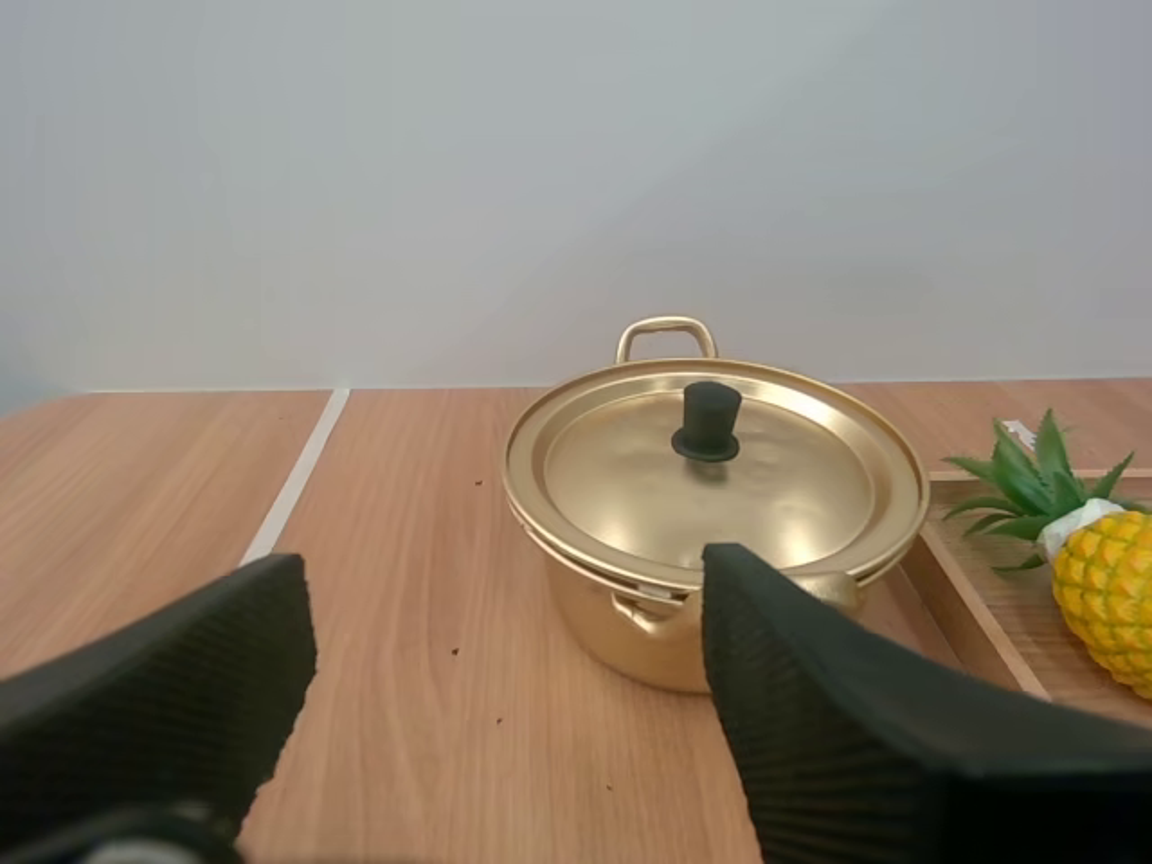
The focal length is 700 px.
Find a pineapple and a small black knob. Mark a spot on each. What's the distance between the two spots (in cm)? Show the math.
Pineapple: at (1093, 535), depth ≈ 27.0 cm
Small black knob: at (706, 440), depth ≈ 27.6 cm
Gap in the image plane ≈ 15.5 cm
Depth gap = 27.6 − 27.0 = 0.6 cm
Total distance = √(gap in the image plane² + depth gap²) = √(15.5² + 0.6²) = 15.5 cm
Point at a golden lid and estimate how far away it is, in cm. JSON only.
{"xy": [821, 486], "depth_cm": 27.0}
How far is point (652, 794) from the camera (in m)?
0.238
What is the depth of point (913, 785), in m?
0.056
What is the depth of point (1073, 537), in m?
0.278
